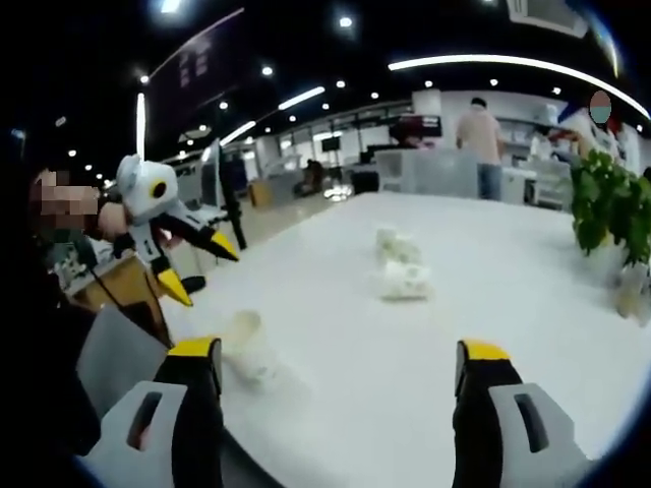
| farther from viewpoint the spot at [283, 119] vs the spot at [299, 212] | The spot at [283, 119]. |
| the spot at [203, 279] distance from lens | 52cm. |
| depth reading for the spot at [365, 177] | 443cm. |
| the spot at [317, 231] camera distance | 77cm. |
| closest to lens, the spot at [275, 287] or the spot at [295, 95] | The spot at [275, 287]. |
